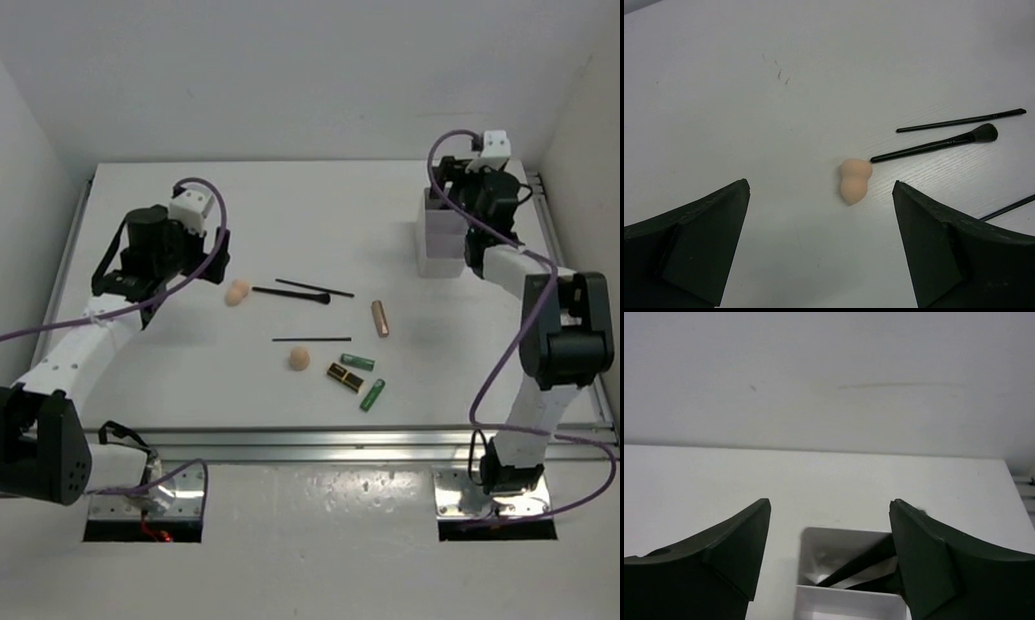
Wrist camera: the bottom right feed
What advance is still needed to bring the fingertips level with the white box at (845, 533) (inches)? 1.0 inches ahead.
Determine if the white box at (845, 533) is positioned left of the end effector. no
